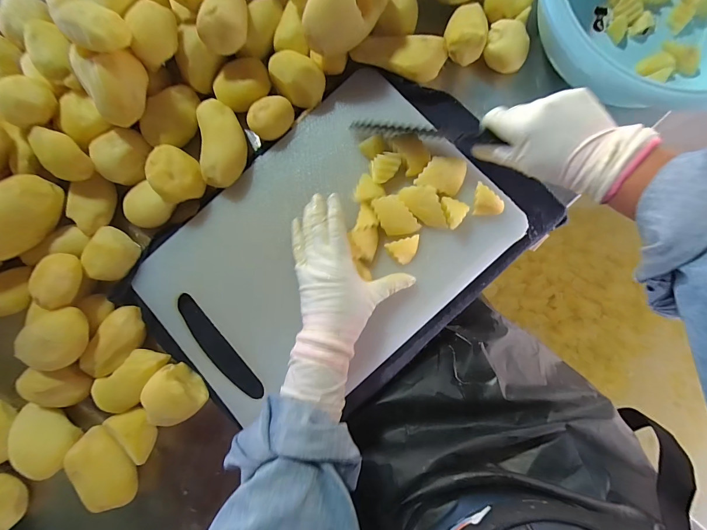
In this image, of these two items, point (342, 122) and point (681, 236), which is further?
point (342, 122)

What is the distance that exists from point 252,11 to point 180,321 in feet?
1.202

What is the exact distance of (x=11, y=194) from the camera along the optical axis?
0.356 meters

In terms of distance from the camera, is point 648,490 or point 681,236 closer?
point 681,236

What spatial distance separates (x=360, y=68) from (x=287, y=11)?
10.1 cm

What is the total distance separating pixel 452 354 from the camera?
394 millimetres

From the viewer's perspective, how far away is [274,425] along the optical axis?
0.290 m

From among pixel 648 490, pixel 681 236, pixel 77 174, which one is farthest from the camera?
pixel 77 174

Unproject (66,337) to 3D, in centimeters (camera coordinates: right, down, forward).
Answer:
(-30.7, 7.7, 35.9)

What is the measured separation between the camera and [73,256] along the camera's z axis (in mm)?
392

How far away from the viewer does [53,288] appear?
361mm

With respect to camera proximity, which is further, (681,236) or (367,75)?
(367,75)

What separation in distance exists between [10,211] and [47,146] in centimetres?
8.4

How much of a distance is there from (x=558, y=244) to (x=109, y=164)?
96.2 centimetres

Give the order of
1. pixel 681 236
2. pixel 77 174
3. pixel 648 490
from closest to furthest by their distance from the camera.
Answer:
pixel 681 236 < pixel 648 490 < pixel 77 174

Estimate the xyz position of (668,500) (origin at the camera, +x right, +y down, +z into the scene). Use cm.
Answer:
(29.4, 21.9, 31.1)

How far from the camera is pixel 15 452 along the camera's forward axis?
1.216 feet

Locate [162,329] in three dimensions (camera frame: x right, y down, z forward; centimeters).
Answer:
(-22.8, 7.7, 40.0)

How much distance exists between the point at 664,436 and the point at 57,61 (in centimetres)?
78.2

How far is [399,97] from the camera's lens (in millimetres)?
401

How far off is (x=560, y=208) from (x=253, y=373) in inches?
15.62

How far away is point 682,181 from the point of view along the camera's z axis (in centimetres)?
23.8

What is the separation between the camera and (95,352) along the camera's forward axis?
37.7 centimetres
